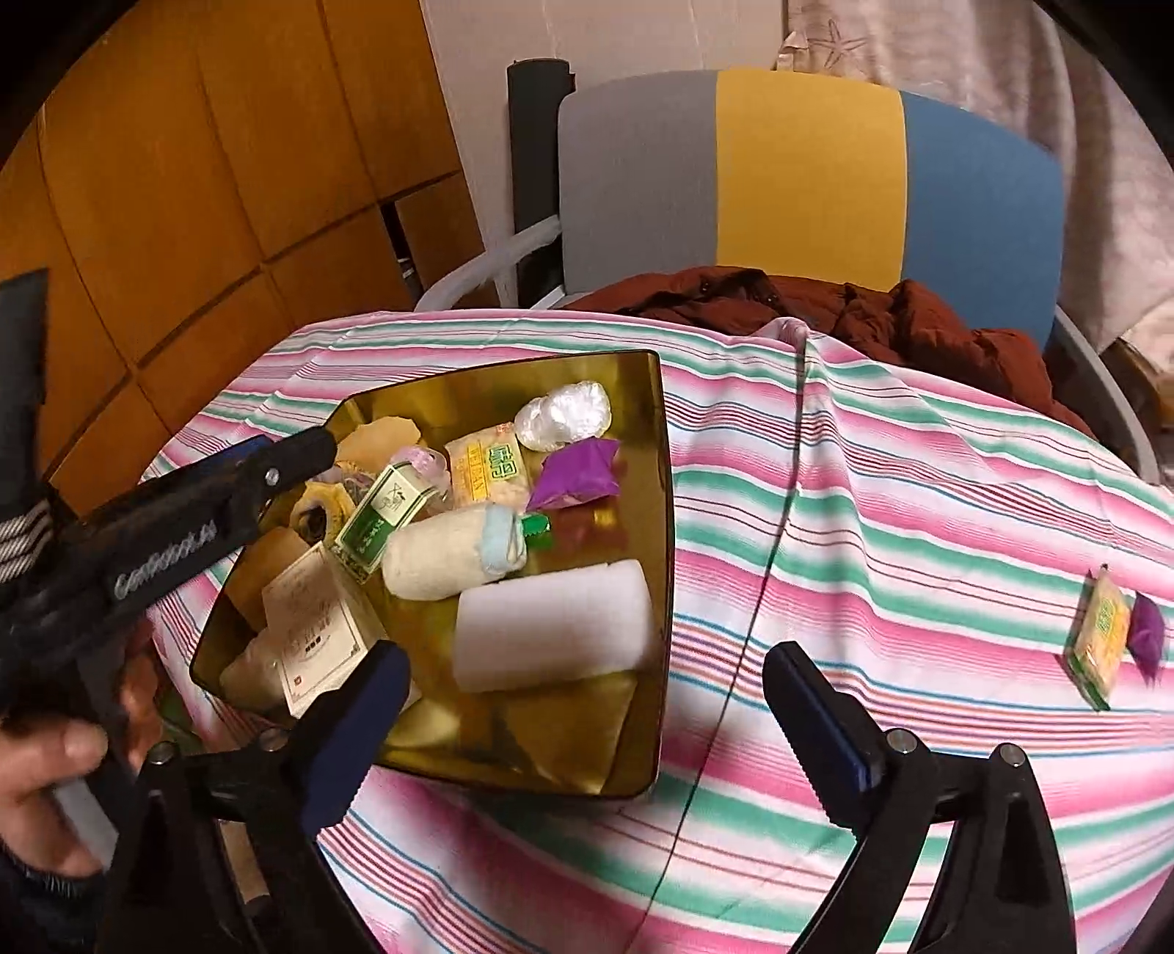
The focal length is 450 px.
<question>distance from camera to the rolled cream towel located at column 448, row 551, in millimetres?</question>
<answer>Looks like 218 millimetres.</answer>
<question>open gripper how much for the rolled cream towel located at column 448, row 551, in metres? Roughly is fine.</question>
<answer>roughly 0.04 metres</answer>
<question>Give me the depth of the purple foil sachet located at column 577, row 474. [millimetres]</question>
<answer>Somewhere near 265 millimetres.</answer>
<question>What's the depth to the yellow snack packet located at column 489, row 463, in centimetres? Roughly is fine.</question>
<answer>Close to 30 centimetres.</answer>
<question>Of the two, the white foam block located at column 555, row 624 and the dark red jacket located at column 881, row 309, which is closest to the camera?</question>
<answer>The white foam block is nearer the lens.</answer>
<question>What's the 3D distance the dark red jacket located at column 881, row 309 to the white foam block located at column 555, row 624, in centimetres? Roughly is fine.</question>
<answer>Roughly 72 centimetres.</answer>
